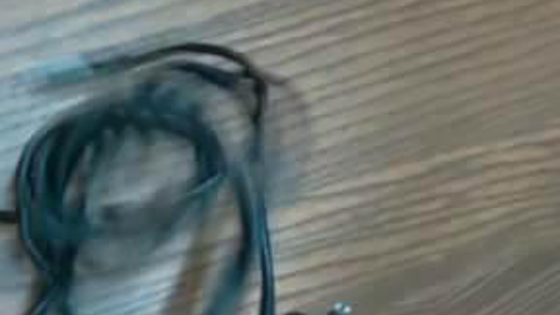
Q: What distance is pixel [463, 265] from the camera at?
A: 35.2 cm
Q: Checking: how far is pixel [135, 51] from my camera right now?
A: 30.6 cm
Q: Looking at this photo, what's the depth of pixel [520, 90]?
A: 39.4 cm
